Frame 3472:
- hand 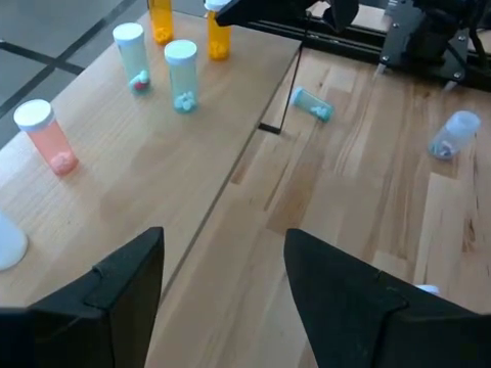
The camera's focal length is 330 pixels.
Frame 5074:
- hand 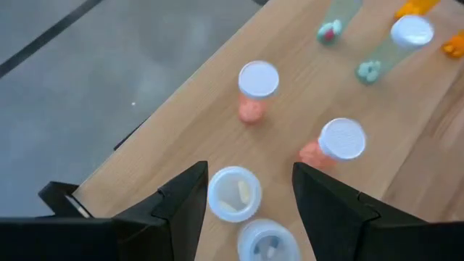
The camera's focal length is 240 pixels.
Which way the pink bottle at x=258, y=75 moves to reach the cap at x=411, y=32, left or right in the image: right.
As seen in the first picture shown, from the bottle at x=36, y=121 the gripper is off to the right.
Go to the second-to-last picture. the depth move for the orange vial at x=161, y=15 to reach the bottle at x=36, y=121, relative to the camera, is closer
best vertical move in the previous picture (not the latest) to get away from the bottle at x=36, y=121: down
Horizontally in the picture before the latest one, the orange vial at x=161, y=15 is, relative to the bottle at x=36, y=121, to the right.
